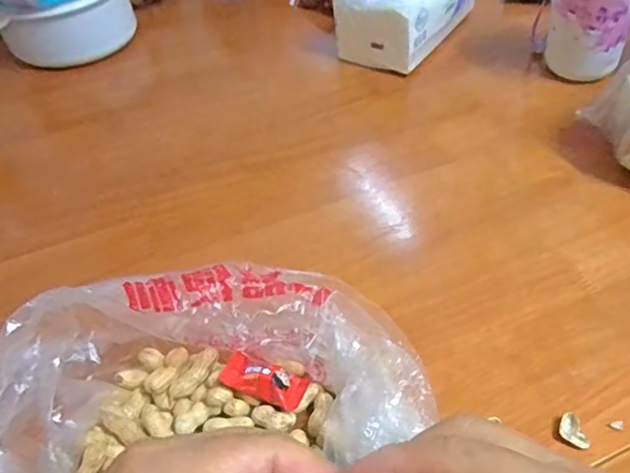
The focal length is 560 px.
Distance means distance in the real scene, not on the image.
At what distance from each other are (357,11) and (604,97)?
26.7 cm

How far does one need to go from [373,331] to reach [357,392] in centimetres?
3.8

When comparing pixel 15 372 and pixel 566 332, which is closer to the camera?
pixel 15 372

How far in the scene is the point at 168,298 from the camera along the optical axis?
1.063 ft

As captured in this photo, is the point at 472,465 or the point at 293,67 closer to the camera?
the point at 472,465

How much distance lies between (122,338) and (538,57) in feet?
1.70

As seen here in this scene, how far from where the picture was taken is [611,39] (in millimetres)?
535

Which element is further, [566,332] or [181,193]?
[181,193]

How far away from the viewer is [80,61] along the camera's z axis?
72.6cm

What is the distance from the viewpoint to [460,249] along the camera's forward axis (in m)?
0.43

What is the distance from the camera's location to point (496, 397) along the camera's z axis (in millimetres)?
333

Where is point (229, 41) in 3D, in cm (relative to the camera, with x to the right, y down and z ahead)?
(-10.4, -24.7, 80.3)

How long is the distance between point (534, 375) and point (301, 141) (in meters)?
0.32

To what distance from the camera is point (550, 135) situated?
1.707 feet

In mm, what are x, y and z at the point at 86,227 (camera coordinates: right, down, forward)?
(-186, -3, 506)

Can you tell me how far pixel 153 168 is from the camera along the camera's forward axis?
557 millimetres

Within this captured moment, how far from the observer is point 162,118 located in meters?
0.63

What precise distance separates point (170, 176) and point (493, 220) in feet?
0.96

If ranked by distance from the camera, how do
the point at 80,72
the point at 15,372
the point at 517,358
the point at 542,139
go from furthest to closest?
the point at 80,72 → the point at 542,139 → the point at 517,358 → the point at 15,372

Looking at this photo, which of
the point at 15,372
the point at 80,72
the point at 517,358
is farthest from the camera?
the point at 80,72

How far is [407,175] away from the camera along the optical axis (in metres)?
0.50

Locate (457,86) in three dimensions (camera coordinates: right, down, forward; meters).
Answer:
(0.153, -0.154, 0.604)

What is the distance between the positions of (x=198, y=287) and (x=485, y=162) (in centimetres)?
29.1
